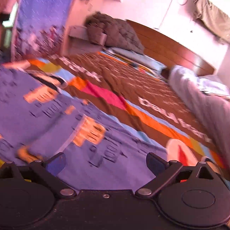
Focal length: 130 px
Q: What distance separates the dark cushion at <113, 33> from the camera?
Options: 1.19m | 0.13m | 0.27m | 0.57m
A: 1.19m
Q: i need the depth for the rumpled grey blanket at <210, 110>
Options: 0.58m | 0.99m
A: 0.58m
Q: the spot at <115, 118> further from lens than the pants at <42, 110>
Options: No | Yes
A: Yes
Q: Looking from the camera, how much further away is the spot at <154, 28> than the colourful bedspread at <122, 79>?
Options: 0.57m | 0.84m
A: 0.84m
